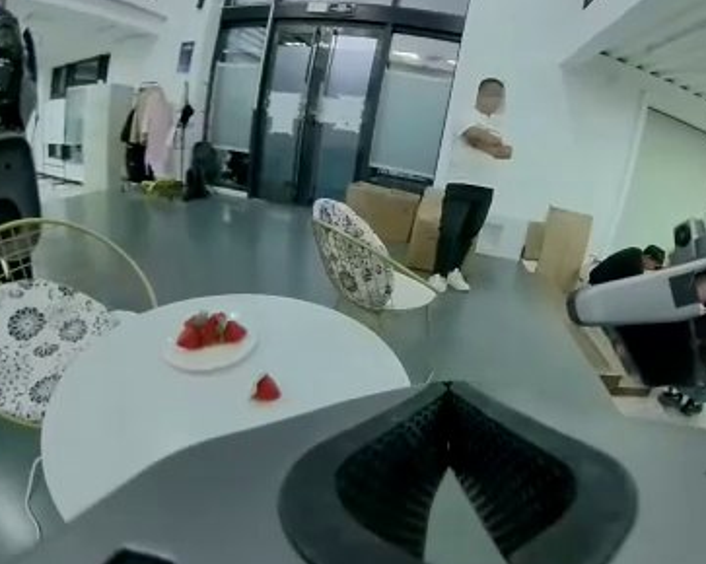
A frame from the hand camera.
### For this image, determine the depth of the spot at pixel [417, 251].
about 2.45 m

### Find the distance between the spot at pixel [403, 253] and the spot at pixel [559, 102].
about 2.49 m

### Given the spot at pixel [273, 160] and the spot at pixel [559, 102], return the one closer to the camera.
the spot at pixel [559, 102]

